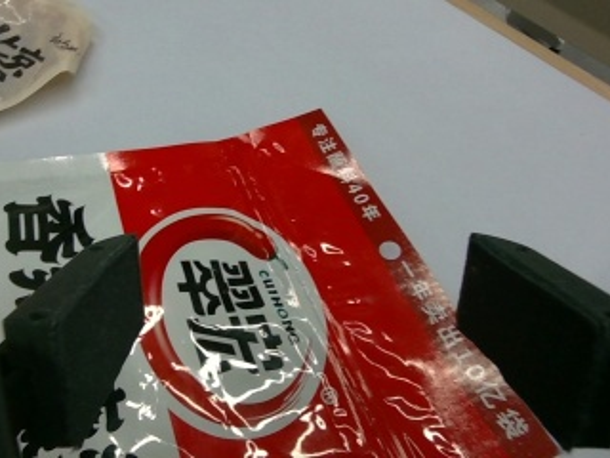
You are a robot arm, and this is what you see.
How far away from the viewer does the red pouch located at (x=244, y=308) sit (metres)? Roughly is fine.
It's roughly 0.14 m from the lens.
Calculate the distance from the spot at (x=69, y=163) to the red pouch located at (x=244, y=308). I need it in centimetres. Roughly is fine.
Roughly 9 cm in a straight line.
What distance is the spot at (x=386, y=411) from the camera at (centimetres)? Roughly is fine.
About 13 cm.
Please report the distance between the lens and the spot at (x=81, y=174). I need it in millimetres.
I'd say 153 mm.
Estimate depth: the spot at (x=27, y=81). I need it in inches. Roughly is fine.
It's roughly 7 in from the lens.
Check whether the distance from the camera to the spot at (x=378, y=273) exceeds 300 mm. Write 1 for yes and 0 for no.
0
